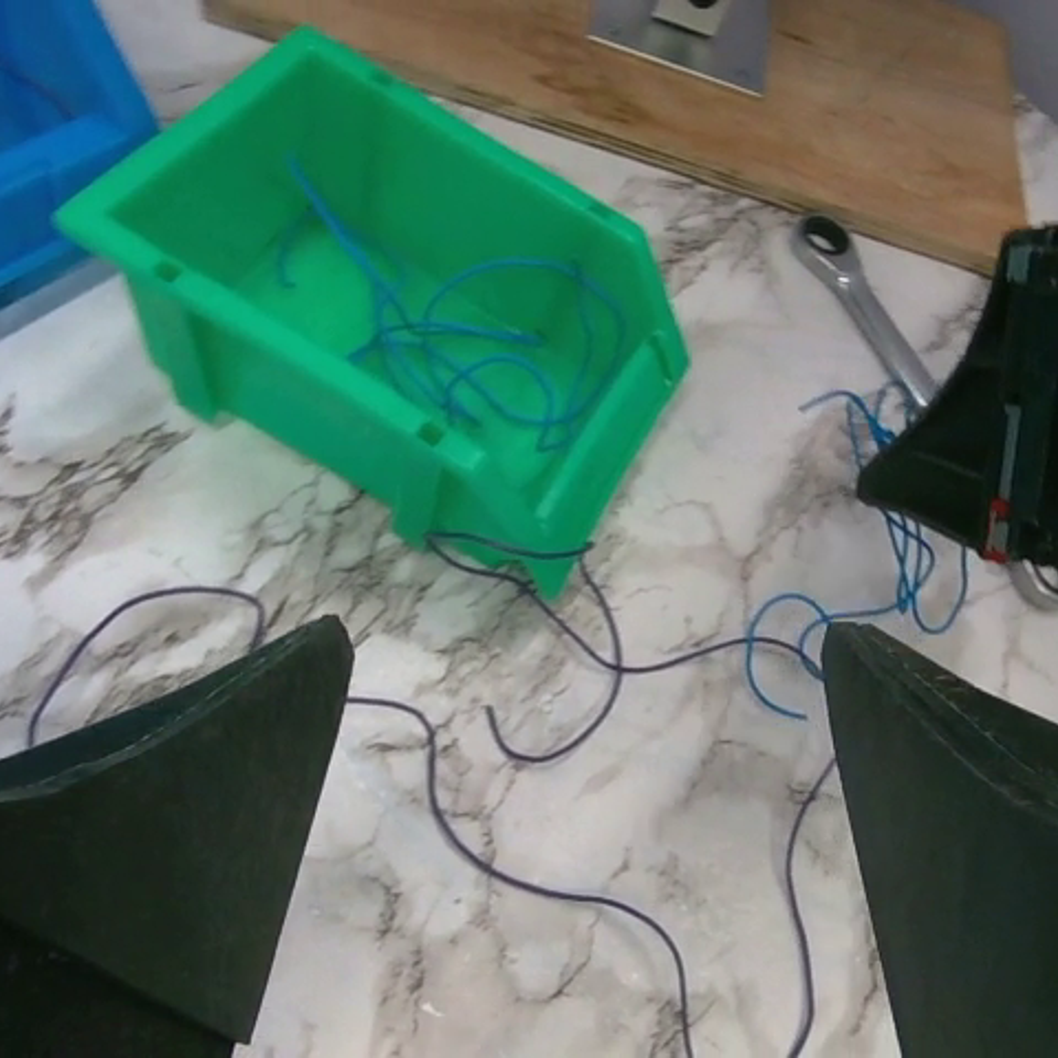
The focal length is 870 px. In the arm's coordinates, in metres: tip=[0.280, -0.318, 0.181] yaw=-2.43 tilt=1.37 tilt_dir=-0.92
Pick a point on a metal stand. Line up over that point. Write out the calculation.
Metal stand: pixel (717, 42)
Going straight down, the gripper lands at: (470, 814)
Offset right in the image ≈ 0.095 m
Offset up in the image ≈ 0.407 m
Image right, in the arm's axes = (cos(yaw), sin(yaw)) = (cos(-2.43), sin(-2.43)) = (-0.757, -0.653)
Image up, in the arm's axes = (-sin(yaw), cos(yaw)) = (0.653, -0.757)
Move = offset right · image right + offset up · image up = 0.095 · (-0.757, -0.653) + 0.407 · (0.653, -0.757) = (0.194, -0.370) m
Target = tip + move = (0.280, -0.318) + (0.194, -0.370) = (0.474, -0.688) m
Length of the move = √(0.194² + (-0.370)²) = 0.418 m
Lined up before moving (within 0.02 m)? 0.418 ≥ 0.02, so no
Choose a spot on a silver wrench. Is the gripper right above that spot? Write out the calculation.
Silver wrench: pixel (825, 247)
Going straight down, the gripper lands at: (470, 814)
Offset right in the image ≈ 0.151 m
Offset up in the image ≈ 0.281 m
Image right, in the arm's axes = (cos(yaw), sin(yaw)) = (cos(-2.43), sin(-2.43)) = (-0.757, -0.653)
Image up, in the arm's axes = (-sin(yaw), cos(yaw)) = (0.653, -0.757)
Move = offset right · image right + offset up · image up = 0.151 · (-0.757, -0.653) + 0.281 · (0.653, -0.757) = (0.069, -0.311) m
Target = tip + move = (0.280, -0.318) + (0.069, -0.311) = (0.349, -0.629) m
Length of the move = √(0.069² + (-0.311)²) = 0.319 m
Lined up (within 0.02 m)? 0.319 ≥ 0.02, so no
